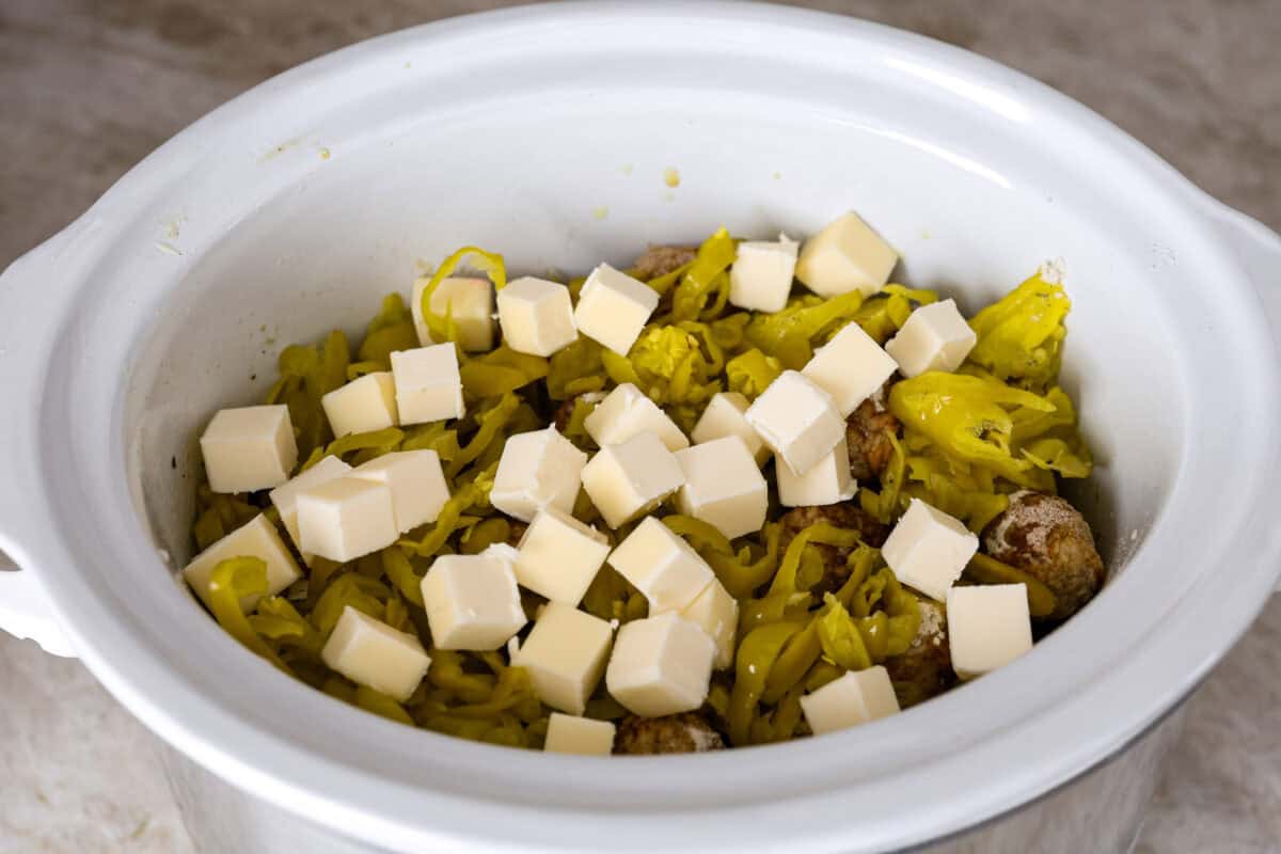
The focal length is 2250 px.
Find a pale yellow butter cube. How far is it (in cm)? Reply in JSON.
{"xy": [565, 655], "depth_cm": 51.3}
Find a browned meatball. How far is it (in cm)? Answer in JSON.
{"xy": [1048, 548], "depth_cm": 53.5}
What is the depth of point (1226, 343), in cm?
51.1
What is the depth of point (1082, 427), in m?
0.579
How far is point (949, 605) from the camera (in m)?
0.514
